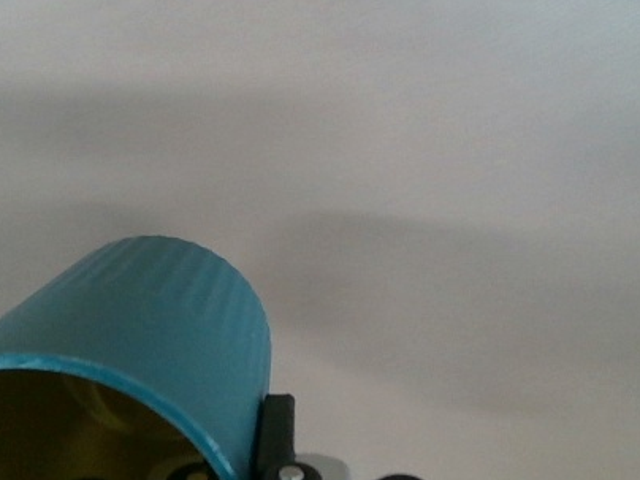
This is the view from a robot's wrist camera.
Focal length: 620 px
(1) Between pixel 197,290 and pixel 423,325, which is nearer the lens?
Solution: pixel 197,290
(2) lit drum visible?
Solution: no
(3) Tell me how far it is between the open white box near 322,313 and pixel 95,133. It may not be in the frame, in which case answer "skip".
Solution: skip
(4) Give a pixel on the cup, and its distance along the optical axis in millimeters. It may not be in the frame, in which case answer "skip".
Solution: 91,407, 208 millimeters
